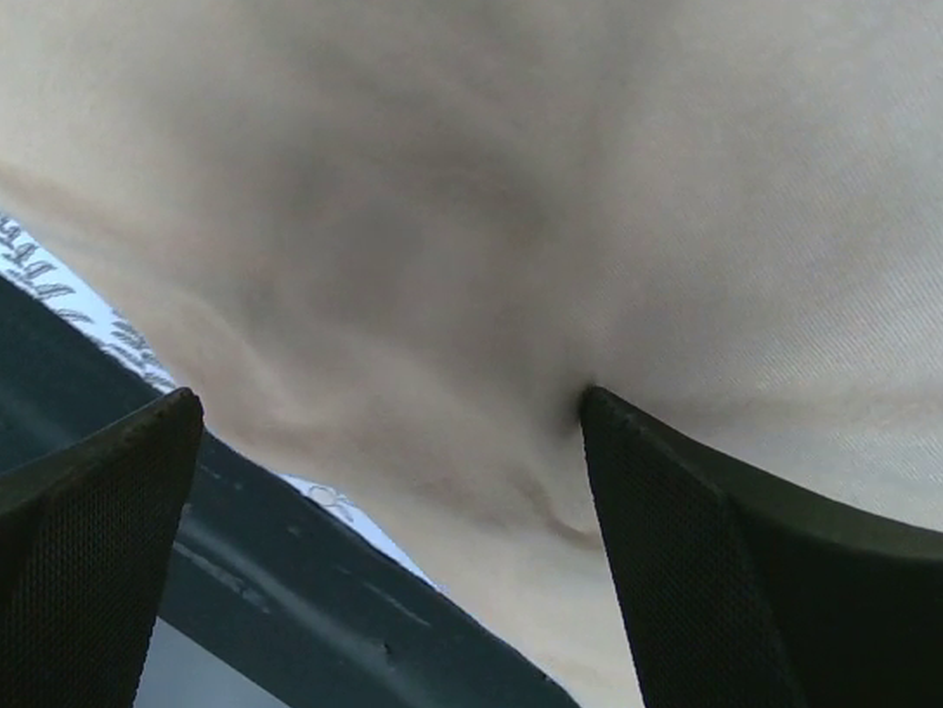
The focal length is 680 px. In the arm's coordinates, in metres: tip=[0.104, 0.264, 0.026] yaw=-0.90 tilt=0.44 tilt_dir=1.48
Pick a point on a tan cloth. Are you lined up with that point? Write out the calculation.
Tan cloth: at (416, 163)
Spot straight below the gripper: (409, 365)
Gap right in the picture ≈ 0.001 m
Gap up in the picture ≈ 0.050 m
Picture right, in the arm's axes = (cos(yaw), sin(yaw)) = (cos(-0.90), sin(-0.90)) = (0.622, -0.783)
Picture up, in the arm's axes = (-sin(yaw), cos(yaw)) = (0.783, 0.622)
Move = gap right * picture right + gap up * picture up = 0.001 * (0.622, -0.783) + 0.050 * (0.783, 0.622) = (0.040, 0.030) m
New position = tip + move = (0.104, 0.264) + (0.040, 0.030) = (0.144, 0.294) m
Distance to move = sqrt(0.040^2 + 0.030^2) = 0.050 m
Lined up (within 0.02 m)? 0.050 >= 0.02, so no
